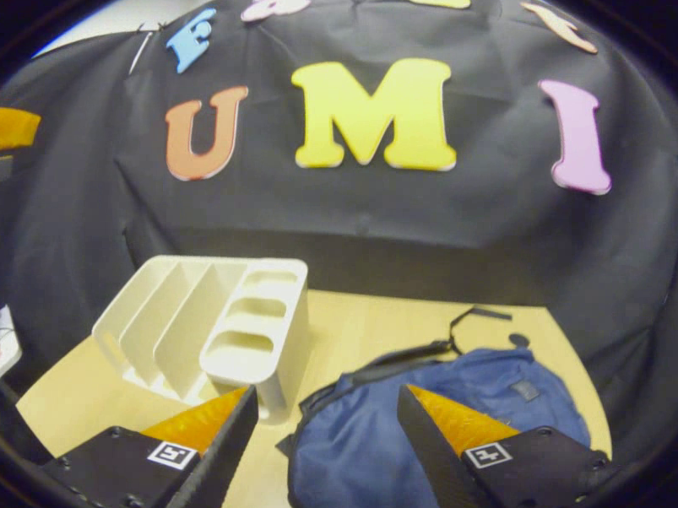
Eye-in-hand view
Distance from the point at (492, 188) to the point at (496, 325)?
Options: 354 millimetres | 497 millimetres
354 millimetres
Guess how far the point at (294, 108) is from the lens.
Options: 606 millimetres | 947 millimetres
606 millimetres
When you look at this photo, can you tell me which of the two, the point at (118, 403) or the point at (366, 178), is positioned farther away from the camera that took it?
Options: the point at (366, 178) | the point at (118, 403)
the point at (366, 178)
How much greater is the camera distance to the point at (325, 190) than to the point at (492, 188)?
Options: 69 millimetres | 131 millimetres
131 millimetres
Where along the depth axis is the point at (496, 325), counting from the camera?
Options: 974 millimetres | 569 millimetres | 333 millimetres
569 millimetres
